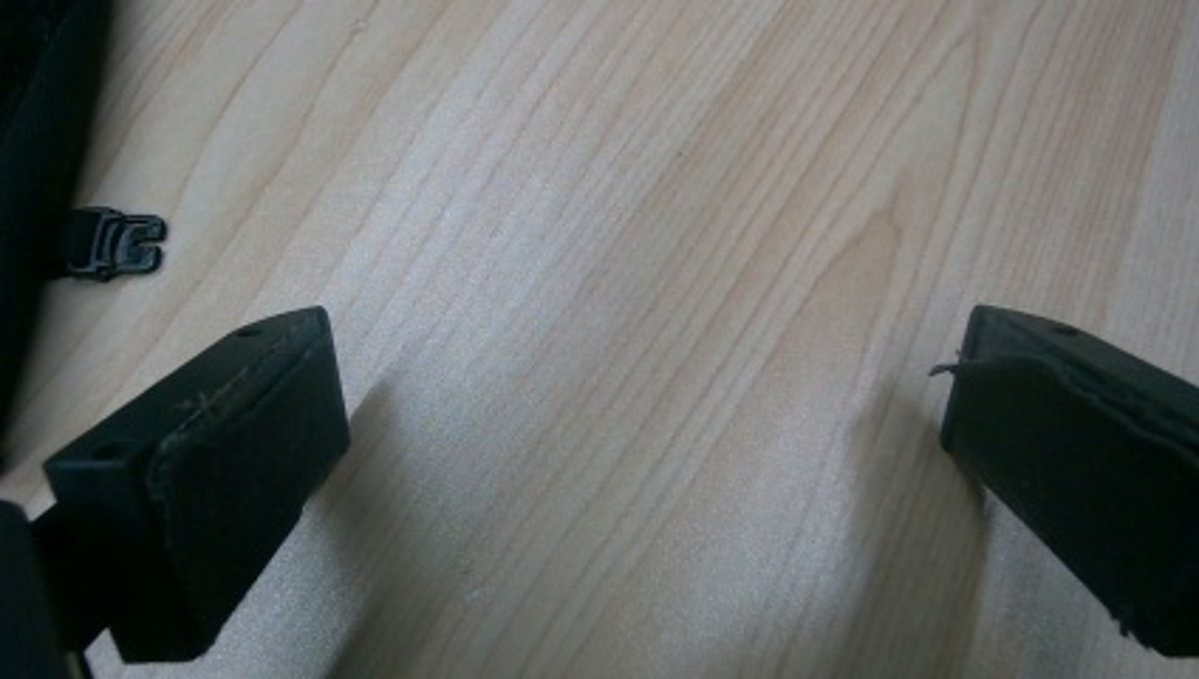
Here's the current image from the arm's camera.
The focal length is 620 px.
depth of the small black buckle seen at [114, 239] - 11 centimeters
